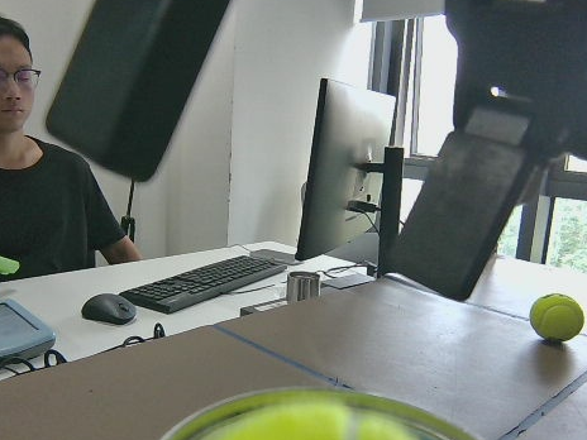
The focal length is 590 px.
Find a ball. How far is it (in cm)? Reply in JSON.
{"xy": [557, 314], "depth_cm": 78.0}
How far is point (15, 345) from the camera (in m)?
0.883
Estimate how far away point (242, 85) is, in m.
2.350
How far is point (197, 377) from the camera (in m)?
0.641
